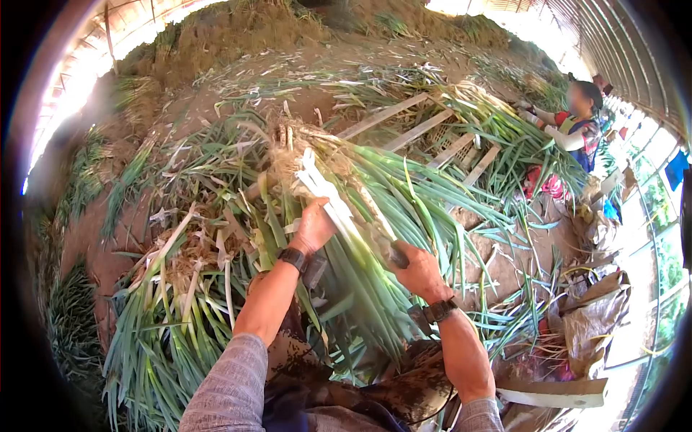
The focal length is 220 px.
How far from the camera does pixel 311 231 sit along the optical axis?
0.472m

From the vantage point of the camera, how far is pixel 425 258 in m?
0.436

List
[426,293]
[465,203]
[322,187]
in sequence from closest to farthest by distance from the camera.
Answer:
[426,293] → [322,187] → [465,203]

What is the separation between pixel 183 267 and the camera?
0.650m

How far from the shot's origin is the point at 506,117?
1.001 meters

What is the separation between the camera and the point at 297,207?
655 mm

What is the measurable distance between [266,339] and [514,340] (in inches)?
44.77

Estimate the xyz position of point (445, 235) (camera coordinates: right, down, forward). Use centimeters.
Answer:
(29.6, 5.5, 74.7)

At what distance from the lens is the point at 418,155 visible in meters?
1.309

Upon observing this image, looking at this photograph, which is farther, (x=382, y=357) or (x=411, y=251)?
(x=382, y=357)

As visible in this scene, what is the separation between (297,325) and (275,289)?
14.1cm

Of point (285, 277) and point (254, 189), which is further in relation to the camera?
point (254, 189)

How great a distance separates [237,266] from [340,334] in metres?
0.601

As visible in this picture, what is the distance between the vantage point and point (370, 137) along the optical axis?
1.328 metres

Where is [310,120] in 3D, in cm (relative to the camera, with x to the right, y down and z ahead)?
(-34.5, -66.9, 136.2)

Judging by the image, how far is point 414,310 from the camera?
0.404m

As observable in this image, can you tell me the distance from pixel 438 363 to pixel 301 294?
375mm

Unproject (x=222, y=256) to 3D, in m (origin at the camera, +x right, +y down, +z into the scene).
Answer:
(-0.585, 0.155, 0.789)

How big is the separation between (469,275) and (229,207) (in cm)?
109.5

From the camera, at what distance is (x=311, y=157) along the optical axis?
0.473 metres

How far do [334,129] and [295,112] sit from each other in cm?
35.0

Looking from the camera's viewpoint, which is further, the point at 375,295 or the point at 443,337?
the point at 375,295

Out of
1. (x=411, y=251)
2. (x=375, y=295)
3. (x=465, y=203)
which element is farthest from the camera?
(x=465, y=203)
